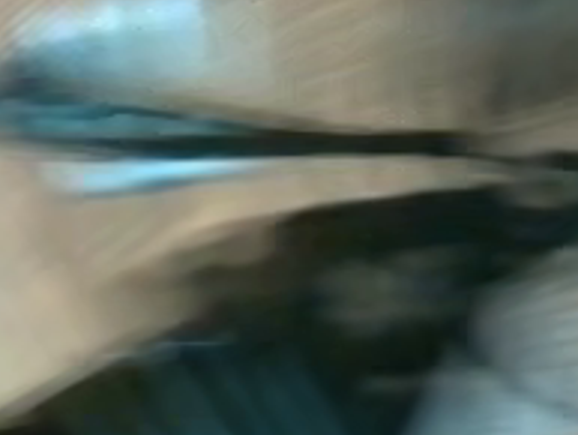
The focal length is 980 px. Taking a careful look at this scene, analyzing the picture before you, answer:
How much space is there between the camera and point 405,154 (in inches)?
16.01

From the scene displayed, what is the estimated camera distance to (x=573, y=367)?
0.36m

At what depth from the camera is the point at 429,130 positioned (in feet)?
1.27

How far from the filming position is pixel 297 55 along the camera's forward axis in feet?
1.47

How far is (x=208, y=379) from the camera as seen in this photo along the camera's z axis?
213 mm

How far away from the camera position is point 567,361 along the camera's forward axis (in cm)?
36.3

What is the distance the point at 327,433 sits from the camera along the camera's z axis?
0.22 metres

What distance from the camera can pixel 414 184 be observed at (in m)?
0.41

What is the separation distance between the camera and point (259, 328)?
0.717 feet
